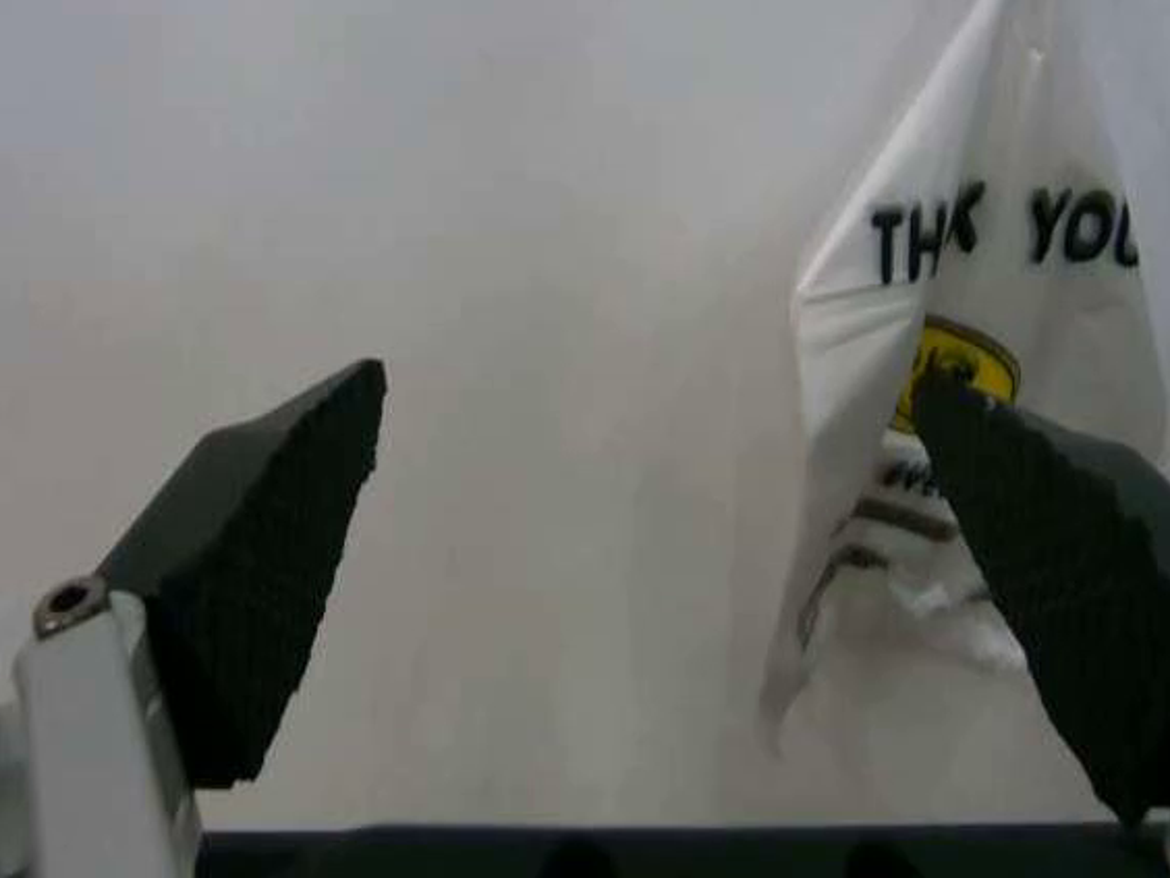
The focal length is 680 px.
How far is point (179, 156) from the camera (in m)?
0.39
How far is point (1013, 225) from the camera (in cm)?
41.8
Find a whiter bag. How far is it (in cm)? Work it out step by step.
Pixel: (978, 256)
Edges: (795, 294), (1145, 319)
Apparent span = sqrt((1145 - 795)^2 + (319 - 294)^2) = 351 px
Actual span ≈ 22.5 cm
Distance = focal length * actual span / apparent span = 680 * 22.5 / 351 = 43.6 cm
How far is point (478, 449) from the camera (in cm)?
45.4
